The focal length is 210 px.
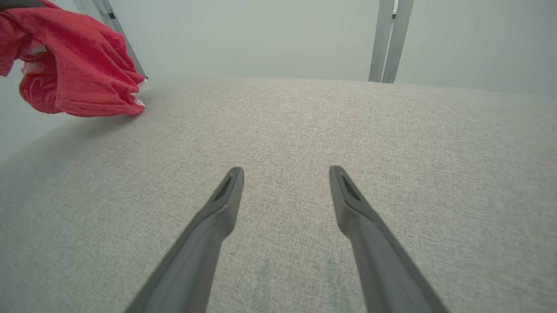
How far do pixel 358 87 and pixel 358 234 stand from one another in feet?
1.107

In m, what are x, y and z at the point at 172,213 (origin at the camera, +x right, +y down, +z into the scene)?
(-0.102, 0.055, 0.205)

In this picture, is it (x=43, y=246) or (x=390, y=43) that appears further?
(x=390, y=43)

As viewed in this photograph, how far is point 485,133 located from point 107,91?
494 mm

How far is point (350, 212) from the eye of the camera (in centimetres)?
8.1

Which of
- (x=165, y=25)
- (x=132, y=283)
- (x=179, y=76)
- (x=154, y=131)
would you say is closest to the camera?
(x=132, y=283)

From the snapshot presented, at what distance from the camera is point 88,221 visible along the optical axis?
0.709 feet

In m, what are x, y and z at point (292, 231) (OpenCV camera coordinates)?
(0.012, 0.062, 0.175)

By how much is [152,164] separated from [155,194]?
0.166ft

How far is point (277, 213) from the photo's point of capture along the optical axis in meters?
0.188

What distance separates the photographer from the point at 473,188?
0.181 metres

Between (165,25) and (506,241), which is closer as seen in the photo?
(506,241)

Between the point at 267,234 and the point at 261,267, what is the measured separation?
0.025m

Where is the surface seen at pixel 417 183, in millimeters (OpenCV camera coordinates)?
(125, 25, 191)

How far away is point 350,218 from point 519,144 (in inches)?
10.39

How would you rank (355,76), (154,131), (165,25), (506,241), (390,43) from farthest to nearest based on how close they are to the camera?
(165,25) → (355,76) → (390,43) → (154,131) → (506,241)

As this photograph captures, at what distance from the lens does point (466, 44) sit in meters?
0.510

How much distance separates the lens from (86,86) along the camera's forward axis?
0.293 metres

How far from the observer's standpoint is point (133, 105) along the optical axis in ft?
1.153

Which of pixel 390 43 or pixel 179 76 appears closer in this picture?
pixel 179 76

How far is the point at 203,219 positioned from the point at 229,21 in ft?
2.543

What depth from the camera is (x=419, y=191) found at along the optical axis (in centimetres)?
18.5

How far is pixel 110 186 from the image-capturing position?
244 millimetres
